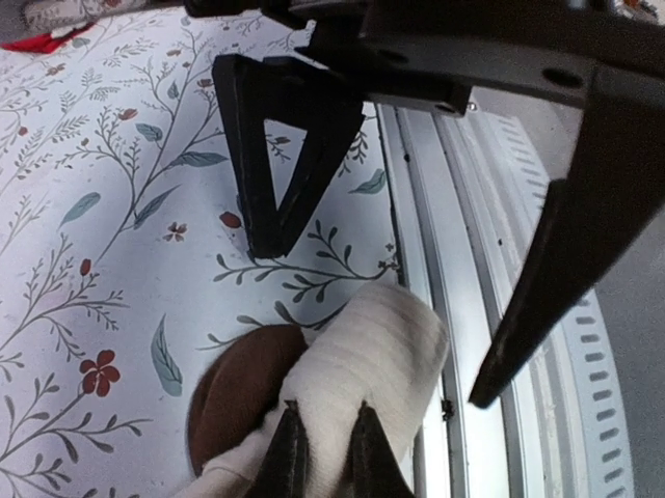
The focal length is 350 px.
What's the z-distance of pixel [56, 170] from the camera?
1) 0.581 m
2) 0.298 m
3) 0.152 m
4) 0.078 m
Answer:
3) 0.152 m
If I drew a straight line from pixel [236, 409] to pixel [595, 469], how long would it be?
1) 0.097 m
2) 0.168 m
3) 0.291 m
Answer:
2) 0.168 m
Estimate the true distance between pixel [211, 359] and pixel [444, 356].
1) 0.054 m
2) 0.035 m
3) 0.083 m
Answer:
3) 0.083 m
What's the depth to pixel [236, 409]?
1) 0.060 m
2) 0.098 m
Answer:
2) 0.098 m
Does the camera see pixel [211, 359] from a shorter distance than pixel [188, 19]?
1) Yes
2) No
Answer:
1) Yes
Quick one: depth of pixel [595, 469]?
1) 0.300 m
2) 0.184 m
3) 0.070 m
4) 0.113 m
Answer:
4) 0.113 m
